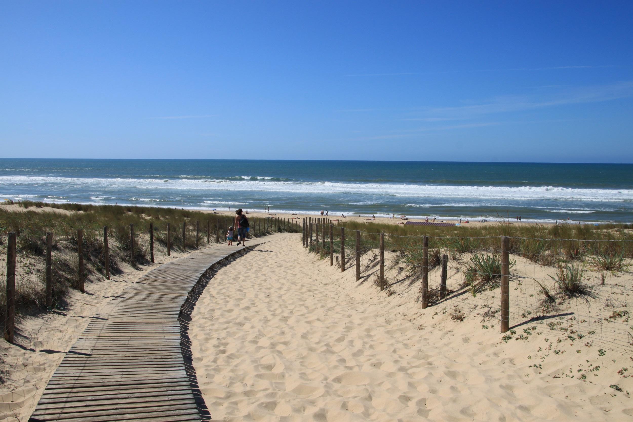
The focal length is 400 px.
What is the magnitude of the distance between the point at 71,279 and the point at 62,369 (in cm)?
374

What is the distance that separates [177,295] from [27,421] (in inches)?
176

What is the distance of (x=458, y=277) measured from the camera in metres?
7.61

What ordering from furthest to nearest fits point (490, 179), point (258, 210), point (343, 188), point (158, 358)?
point (490, 179), point (343, 188), point (258, 210), point (158, 358)

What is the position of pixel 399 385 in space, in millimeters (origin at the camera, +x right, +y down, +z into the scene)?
(975, 2040, 4734)

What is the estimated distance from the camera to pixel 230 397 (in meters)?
4.42

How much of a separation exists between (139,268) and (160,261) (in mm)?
1540

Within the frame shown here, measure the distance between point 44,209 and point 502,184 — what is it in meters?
63.2

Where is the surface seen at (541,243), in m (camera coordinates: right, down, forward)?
(4.59, 0.66, 8.23)

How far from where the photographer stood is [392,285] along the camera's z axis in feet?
28.2

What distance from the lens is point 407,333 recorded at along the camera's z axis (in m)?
6.43

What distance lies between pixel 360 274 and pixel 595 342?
221 inches

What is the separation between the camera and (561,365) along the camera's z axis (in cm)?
471

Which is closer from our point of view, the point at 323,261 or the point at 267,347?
the point at 267,347

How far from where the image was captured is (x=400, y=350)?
5.78 m

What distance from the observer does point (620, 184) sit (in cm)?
6284

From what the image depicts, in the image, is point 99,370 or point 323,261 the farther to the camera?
point 323,261

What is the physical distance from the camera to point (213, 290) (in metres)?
9.37

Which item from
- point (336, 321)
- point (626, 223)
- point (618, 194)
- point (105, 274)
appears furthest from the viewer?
point (618, 194)

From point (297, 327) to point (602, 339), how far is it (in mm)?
4365

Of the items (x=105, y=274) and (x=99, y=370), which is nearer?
(x=99, y=370)

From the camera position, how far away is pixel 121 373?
454 cm

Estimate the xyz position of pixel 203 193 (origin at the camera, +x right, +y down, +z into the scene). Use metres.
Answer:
(-15.82, -2.39, 56.41)
